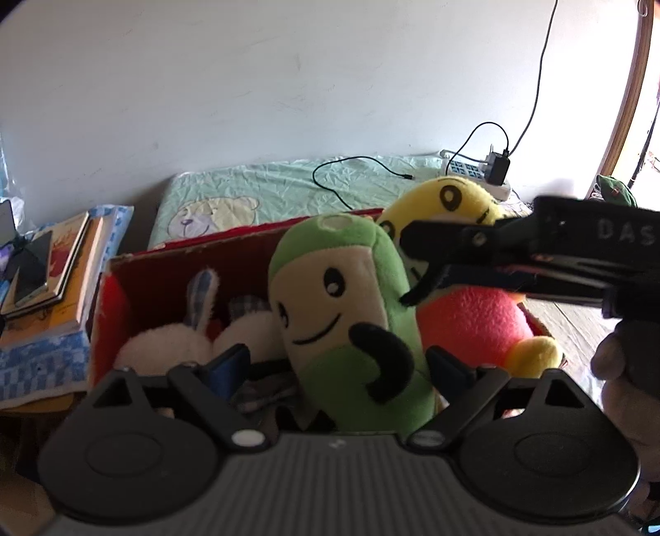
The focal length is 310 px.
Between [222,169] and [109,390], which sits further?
[222,169]

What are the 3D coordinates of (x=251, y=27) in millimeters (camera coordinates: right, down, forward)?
(-164, -453, 410)

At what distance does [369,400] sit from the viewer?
0.413 feet

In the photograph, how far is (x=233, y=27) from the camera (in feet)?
1.31

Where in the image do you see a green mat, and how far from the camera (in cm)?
(255, 193), 51.8 cm

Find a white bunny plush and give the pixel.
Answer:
[177, 342]

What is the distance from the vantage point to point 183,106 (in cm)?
47.4

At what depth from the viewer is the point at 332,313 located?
0.14m

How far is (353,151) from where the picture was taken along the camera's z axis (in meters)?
0.67

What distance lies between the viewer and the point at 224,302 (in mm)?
250

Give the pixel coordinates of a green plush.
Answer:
[346, 312]

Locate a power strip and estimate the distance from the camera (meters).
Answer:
[475, 173], 0.623 meters

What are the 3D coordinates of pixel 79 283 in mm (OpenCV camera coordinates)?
(-367, 14, 315)

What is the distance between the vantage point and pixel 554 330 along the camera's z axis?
0.35 meters

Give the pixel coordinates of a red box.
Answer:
[119,272]

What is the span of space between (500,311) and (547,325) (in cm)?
26.5

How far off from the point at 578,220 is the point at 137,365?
0.673 feet

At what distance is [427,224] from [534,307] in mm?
364

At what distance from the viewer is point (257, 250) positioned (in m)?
0.24

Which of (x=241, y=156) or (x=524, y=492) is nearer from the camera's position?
(x=524, y=492)

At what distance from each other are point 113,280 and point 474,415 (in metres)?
0.24

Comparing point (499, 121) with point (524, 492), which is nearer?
point (524, 492)
